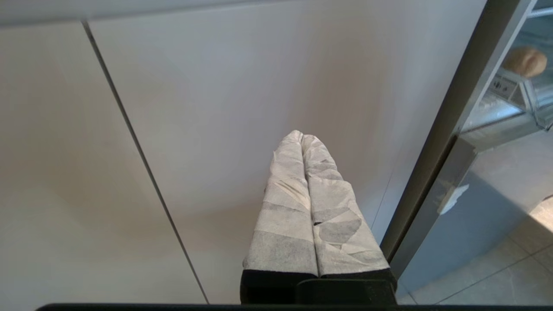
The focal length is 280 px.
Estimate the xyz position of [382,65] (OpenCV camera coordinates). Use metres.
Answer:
(0.152, -0.128, 0.392)

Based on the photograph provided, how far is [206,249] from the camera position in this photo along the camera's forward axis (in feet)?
1.66

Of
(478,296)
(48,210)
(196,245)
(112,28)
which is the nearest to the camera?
(112,28)

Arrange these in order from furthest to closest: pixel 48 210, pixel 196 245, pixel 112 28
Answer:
pixel 196 245
pixel 48 210
pixel 112 28

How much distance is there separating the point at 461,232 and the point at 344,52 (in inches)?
27.80

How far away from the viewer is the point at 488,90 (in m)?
0.53

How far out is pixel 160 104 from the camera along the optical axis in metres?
0.30

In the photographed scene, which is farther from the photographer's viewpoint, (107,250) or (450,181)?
(450,181)

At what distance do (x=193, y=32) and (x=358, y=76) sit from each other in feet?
0.74

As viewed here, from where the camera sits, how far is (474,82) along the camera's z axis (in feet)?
1.62

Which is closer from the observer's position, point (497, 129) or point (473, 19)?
point (473, 19)

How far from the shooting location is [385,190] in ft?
2.10

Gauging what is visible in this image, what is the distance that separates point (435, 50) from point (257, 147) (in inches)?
11.80

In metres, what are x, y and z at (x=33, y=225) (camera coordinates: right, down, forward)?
(-0.284, 0.082, 0.339)

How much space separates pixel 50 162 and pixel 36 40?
127mm

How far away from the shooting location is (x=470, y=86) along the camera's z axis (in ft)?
1.65

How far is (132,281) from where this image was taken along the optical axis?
481mm

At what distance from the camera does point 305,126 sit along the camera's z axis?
1.339 feet

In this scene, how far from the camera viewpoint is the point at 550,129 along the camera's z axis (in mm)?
529

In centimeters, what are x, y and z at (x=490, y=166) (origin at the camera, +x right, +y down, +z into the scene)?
(43.5, 2.0, 55.9)

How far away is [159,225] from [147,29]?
27.6cm

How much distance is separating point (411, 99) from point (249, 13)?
0.32m

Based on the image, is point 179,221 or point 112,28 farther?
point 179,221
